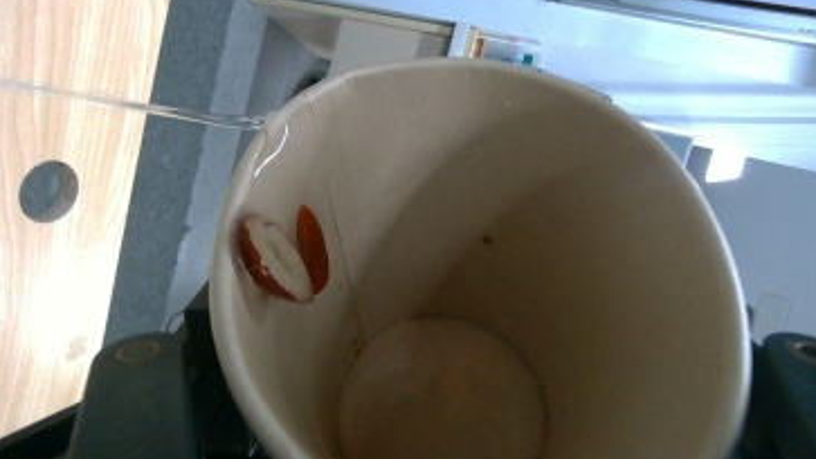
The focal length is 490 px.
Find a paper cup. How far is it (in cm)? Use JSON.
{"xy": [477, 280], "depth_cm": 14.5}
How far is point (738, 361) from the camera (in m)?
0.065
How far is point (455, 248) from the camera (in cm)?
13.8
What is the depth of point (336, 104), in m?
0.090
